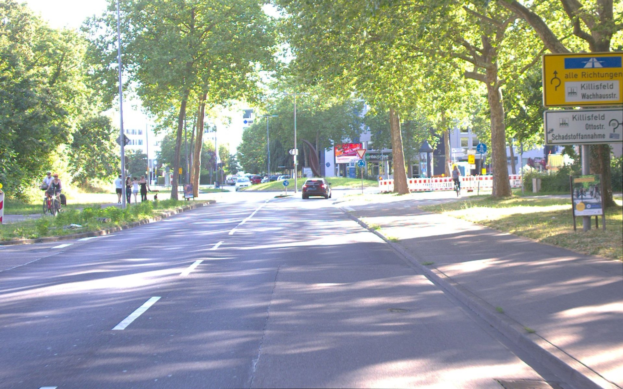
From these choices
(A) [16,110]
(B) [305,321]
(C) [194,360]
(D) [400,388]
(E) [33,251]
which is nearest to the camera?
(D) [400,388]

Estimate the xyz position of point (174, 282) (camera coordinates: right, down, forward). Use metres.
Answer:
(-1.91, 1.29, 15.69)

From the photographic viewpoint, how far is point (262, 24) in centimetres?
6223

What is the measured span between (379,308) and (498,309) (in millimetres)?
1437

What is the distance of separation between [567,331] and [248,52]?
171ft

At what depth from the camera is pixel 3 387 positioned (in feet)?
25.6

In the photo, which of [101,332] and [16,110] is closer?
[101,332]

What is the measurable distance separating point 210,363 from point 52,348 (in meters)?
1.52

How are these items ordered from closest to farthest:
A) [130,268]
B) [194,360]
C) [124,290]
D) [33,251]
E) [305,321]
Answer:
[194,360]
[305,321]
[124,290]
[130,268]
[33,251]

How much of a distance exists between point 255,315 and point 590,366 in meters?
4.39

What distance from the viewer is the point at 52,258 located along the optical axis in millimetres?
21398

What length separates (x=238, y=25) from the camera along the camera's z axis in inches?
2382

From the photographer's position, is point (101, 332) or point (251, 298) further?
point (251, 298)

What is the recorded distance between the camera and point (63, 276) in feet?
57.6

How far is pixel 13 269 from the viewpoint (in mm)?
18795

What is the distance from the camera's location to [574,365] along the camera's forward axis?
8.51 m

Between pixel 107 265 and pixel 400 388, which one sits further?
pixel 107 265

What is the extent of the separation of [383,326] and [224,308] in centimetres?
212

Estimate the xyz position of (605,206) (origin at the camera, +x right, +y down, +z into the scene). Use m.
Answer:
(8.72, 0.48, 32.73)

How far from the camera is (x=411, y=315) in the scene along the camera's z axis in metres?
12.3

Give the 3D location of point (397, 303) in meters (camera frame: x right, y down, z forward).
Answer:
(1.06, 1.35, 13.38)

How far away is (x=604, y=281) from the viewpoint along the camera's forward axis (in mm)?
14575

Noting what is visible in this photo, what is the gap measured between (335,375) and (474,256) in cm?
1150
